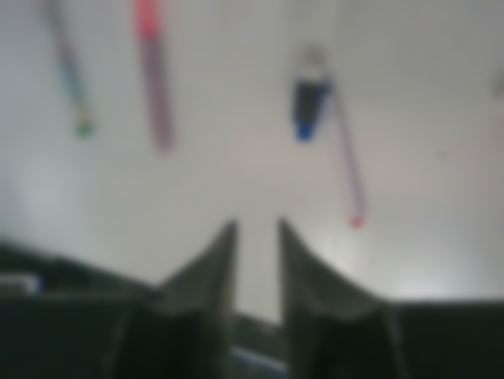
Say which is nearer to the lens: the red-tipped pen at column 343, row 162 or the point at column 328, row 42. The point at column 328, row 42.
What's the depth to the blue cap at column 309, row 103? About 6.9 inches.
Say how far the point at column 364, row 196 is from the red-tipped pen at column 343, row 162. About 1.1 inches.
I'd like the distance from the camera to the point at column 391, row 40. About 6.2 inches.
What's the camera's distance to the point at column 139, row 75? About 8.7 inches.
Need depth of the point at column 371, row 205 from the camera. About 8.1 inches.
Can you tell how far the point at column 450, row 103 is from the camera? About 6.4 inches.
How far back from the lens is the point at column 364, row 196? About 8.1 inches.
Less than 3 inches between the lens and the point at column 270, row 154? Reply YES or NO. NO.
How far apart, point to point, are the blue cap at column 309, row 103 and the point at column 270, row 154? About 1.9 inches.
